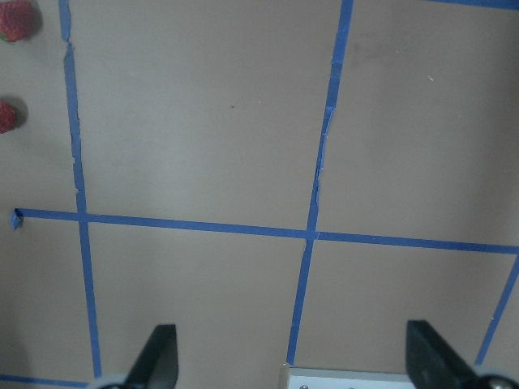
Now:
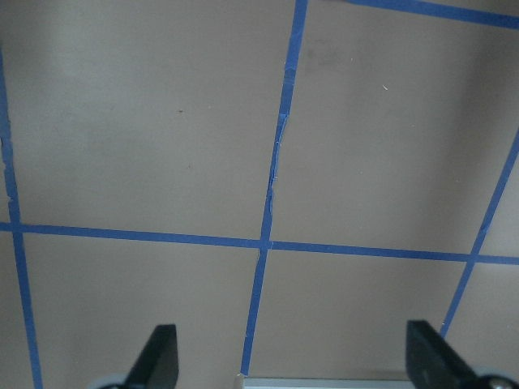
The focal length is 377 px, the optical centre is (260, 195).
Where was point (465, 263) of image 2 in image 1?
[515, 256]
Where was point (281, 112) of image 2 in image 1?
[328, 105]
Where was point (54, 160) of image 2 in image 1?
[117, 155]
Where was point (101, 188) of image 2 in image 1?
[159, 180]
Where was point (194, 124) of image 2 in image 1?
[244, 118]
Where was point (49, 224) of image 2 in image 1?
[111, 215]
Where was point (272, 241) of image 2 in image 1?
[318, 232]
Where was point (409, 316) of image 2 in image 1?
[457, 310]
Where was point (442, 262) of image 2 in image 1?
[491, 255]
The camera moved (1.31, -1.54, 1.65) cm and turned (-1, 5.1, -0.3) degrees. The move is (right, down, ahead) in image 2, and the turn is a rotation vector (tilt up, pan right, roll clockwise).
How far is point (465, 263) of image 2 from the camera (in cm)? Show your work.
In image 1: (515, 256)
Lens distortion: small
Without the rotation = (515, 256) rotated by (1, -5.1, 0.3) degrees = (468, 247)
Parallax in y = 247 - 263 = -16 px
Pixels from centre = 247 - 195 = 52 px
Depth = (focal length × move down - pixels from centre × move ahead) / parallax = (377 × (-1.54) - 52 × 1.65) / (-16) = (-580.58 - 85.8) / (-16) = -666.38 / (-16) = 41.6 cm
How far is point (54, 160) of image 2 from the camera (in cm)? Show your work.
In image 1: (117, 155)
Lens distortion: small
Without the rotation = (117, 155) rotated by (1, -5.1, 0.3) degrees = (77, 146)
Parallax in x = 77 - 54 = 23 px
Pixels from centre = 77 - 260 = -183 px
Depth = (focal length × move right - pixels from centre × move ahead) / parallax = (377 × 1.31 - (-183) × 1.65) / 23 = (493.87 - (-301.95)) / 23 = 795.82 / 23 = 34.6 cm
